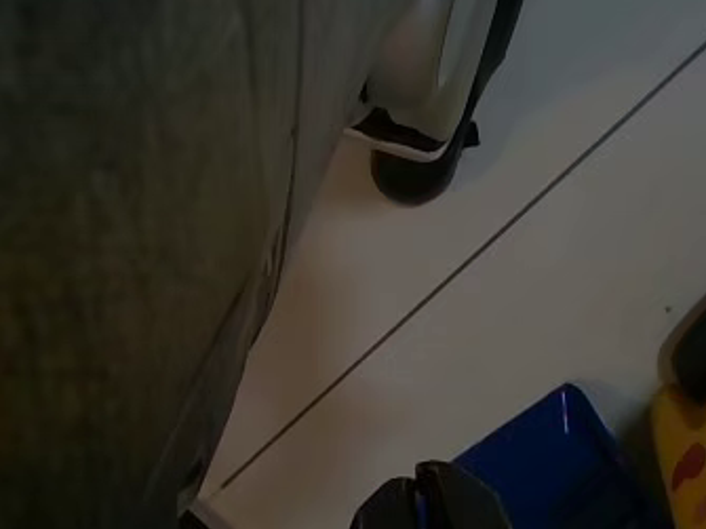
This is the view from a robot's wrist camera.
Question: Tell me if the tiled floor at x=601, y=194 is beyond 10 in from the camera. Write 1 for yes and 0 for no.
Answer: 1

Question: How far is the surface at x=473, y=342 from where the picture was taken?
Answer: Its depth is about 25.7 in.

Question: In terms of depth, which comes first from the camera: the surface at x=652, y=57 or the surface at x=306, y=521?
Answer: The surface at x=652, y=57, it seems.

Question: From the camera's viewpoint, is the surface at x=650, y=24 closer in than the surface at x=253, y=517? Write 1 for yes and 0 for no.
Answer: 1

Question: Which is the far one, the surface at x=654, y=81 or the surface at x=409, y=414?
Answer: The more distant is the surface at x=409, y=414.

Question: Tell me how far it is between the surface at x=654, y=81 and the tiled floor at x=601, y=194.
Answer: Roughly 3.2 in.

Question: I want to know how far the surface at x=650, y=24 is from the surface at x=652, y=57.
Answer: They're about 0.8 in apart.

